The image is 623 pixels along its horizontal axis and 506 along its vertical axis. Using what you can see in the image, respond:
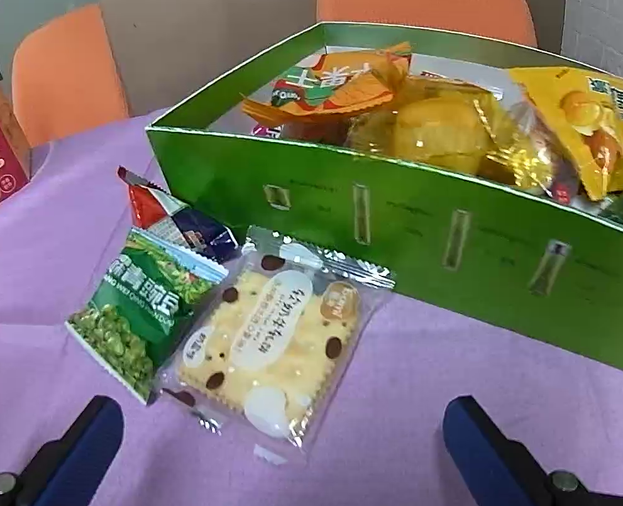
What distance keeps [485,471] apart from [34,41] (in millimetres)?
1017

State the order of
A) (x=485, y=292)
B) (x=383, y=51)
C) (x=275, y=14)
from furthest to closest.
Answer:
(x=275, y=14) > (x=383, y=51) > (x=485, y=292)

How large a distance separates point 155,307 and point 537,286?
0.495 ft

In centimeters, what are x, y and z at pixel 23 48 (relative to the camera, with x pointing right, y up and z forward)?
(-64.9, 50.5, 62.1)

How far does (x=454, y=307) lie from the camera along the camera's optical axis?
0.516 ft

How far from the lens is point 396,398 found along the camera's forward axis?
0.444 feet

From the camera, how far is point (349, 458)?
0.121 metres

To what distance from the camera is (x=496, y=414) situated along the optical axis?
0.411ft

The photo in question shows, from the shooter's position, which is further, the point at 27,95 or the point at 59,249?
the point at 27,95

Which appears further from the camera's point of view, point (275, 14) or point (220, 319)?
point (275, 14)

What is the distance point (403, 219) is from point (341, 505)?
0.103 metres

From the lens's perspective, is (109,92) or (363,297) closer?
(363,297)

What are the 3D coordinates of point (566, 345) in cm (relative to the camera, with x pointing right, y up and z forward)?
(11.1, -3.6, 13.7)

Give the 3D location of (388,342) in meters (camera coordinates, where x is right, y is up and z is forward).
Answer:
(0.032, -0.036, 0.153)

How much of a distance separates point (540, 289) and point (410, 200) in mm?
60

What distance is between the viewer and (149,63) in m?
0.627

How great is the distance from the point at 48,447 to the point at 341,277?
4.88 inches

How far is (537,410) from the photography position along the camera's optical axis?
0.123 m

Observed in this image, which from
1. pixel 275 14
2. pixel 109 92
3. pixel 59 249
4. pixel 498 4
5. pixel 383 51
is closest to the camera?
pixel 383 51

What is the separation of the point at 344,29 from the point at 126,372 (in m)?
0.299

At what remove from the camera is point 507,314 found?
14.4cm

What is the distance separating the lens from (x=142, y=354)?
0.141 meters

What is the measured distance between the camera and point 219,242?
0.192 m
